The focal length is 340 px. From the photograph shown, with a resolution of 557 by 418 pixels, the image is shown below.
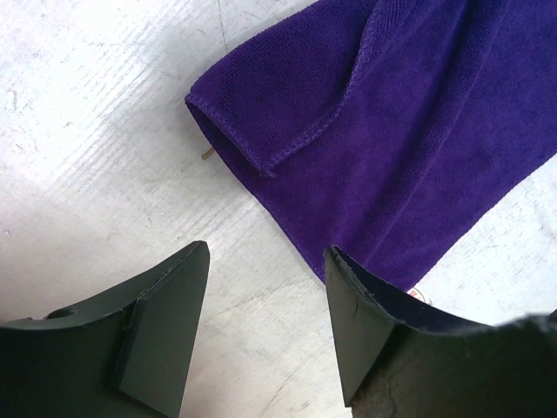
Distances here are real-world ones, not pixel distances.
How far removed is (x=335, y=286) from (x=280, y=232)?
101 millimetres

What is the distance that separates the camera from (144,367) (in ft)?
0.271

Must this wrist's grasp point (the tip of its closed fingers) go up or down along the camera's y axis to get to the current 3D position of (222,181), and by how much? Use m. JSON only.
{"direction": "up", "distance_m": 0.035}

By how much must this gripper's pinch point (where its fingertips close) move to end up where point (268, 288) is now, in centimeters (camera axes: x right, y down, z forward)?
(-0.1, 3.5, 8.6)

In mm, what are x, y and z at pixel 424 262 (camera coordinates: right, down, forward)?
(112, 38, 260)

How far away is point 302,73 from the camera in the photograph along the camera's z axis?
165mm

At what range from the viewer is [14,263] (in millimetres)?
186

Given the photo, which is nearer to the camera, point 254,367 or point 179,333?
point 179,333

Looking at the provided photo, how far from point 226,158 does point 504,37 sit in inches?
7.12

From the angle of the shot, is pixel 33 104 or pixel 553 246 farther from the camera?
pixel 553 246

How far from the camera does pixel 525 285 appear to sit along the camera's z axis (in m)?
0.306

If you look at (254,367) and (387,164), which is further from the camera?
(254,367)

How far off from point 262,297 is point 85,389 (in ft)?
0.587

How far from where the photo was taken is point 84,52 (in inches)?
6.18

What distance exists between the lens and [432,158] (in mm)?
204

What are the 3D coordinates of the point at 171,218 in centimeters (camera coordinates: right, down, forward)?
(-6.1, 0.3, 19.9)

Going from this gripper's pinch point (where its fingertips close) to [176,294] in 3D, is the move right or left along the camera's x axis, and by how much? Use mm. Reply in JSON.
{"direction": "left", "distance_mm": 26}

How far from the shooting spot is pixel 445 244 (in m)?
0.257

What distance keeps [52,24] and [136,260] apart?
0.409 ft

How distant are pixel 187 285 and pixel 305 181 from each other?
10.7 cm

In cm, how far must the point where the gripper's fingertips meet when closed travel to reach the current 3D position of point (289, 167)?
6.4

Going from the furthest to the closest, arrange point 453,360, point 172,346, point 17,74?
point 17,74, point 172,346, point 453,360

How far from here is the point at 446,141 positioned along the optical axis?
0.725ft

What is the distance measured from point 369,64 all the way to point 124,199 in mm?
145

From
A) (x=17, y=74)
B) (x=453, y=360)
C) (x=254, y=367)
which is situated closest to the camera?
(x=453, y=360)

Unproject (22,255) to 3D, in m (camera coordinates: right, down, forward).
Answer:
(-0.139, 0.023, 0.185)

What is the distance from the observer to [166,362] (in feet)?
0.323
